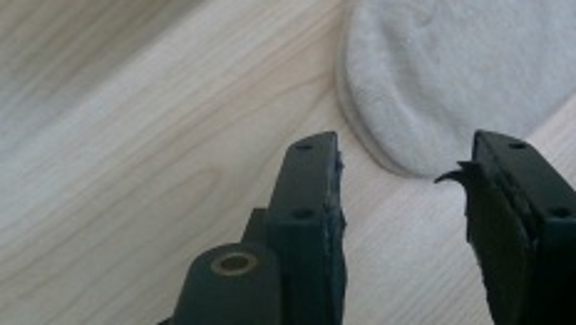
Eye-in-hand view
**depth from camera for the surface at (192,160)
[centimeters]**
17.2 cm

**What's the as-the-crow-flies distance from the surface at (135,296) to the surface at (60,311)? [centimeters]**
2.1 cm

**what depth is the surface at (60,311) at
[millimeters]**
166 mm

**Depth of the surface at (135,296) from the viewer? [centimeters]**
16.8 cm

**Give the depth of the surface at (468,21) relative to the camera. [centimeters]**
18.4 cm

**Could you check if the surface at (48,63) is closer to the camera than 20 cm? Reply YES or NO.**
YES

